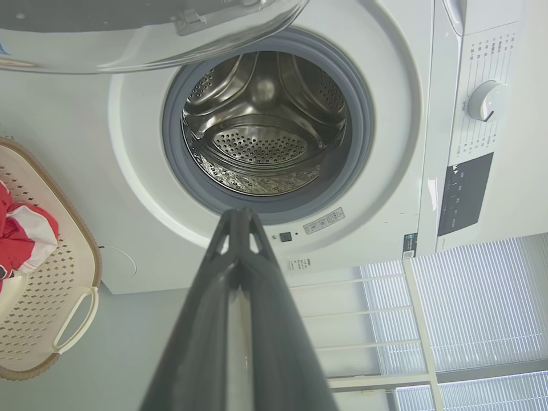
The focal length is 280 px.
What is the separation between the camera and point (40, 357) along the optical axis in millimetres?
362

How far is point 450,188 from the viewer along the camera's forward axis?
50.1 cm

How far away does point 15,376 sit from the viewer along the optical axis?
1.021 feet

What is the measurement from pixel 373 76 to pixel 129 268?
61.0 centimetres

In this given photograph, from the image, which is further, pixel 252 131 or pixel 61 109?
pixel 252 131

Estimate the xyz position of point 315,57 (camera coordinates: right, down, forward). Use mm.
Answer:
(58, -209, 390)

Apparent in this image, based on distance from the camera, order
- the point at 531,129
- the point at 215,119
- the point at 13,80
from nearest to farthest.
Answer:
the point at 13,80 < the point at 531,129 < the point at 215,119

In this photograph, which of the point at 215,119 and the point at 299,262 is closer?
the point at 299,262

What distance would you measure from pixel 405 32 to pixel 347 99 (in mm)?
106

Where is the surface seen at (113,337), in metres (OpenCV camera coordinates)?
(-0.412, 0.339, 0.689)

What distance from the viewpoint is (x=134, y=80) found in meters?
0.397

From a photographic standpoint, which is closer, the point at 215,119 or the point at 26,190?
the point at 26,190

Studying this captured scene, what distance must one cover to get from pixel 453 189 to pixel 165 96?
50.7 centimetres

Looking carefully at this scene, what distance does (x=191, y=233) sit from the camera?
562 millimetres

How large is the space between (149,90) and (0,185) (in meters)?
0.258

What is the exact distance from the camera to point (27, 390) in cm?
45.6

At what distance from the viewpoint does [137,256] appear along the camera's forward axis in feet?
1.936

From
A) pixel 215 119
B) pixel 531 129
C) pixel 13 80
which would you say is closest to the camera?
pixel 13 80

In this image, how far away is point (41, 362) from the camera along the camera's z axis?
1.155 ft

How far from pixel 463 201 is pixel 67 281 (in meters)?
0.733

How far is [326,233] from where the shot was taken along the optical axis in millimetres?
563

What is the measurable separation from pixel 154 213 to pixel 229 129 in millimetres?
407

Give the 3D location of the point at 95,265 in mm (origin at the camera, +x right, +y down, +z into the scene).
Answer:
(-324, 110, 483)
